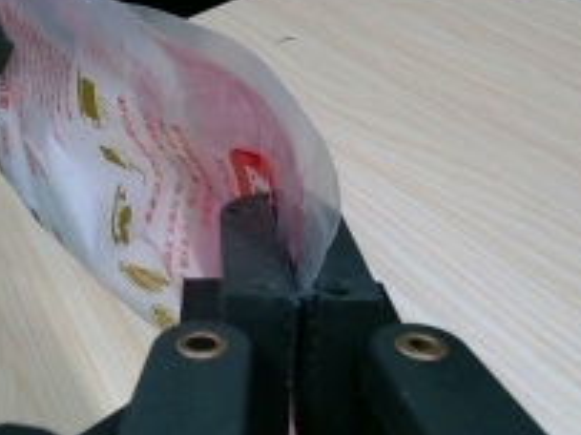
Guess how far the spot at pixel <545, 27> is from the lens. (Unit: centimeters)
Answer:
52 centimeters
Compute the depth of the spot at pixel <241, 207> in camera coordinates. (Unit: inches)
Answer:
4 inches
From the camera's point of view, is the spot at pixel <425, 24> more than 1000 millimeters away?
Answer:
No
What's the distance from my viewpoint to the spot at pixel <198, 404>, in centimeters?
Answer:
6 centimeters
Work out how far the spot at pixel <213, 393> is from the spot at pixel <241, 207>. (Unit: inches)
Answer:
2 inches
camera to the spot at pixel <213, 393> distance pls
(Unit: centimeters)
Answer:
6 centimeters
